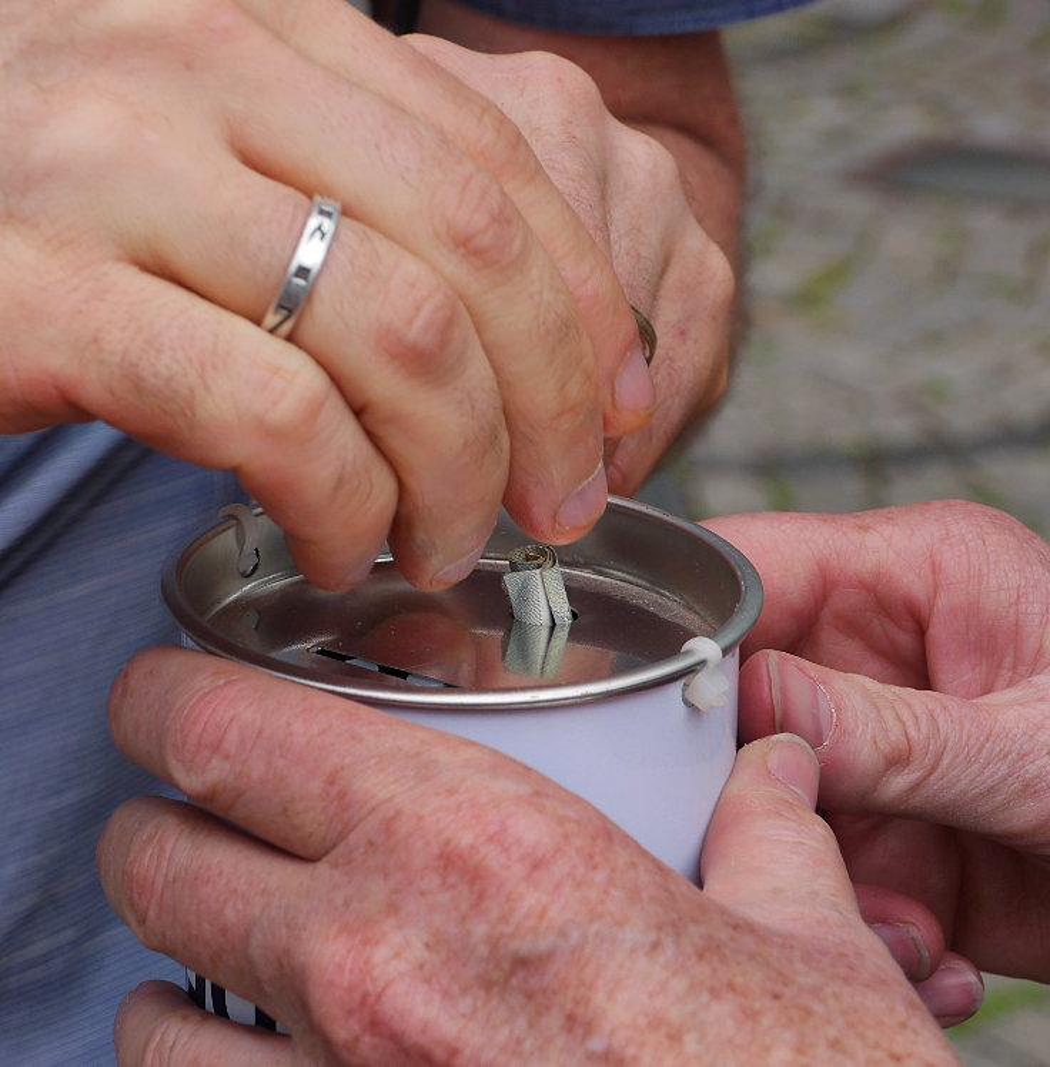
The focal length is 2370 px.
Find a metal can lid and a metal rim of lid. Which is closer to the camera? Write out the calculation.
Metal can lid: pixel (471, 618), depth ≈ 42.2 cm
Metal rim of lid: pixel (500, 698), depth ≈ 35.7 cm
Depths: 35.7 < 42.2
Closer: metal rim of lid
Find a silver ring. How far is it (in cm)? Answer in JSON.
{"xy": [303, 267], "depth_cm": 35.8}
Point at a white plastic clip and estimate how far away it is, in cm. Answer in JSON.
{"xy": [706, 676], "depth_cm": 37.2}
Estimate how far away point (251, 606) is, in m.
0.424
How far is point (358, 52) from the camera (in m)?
0.388
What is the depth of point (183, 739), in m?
0.378
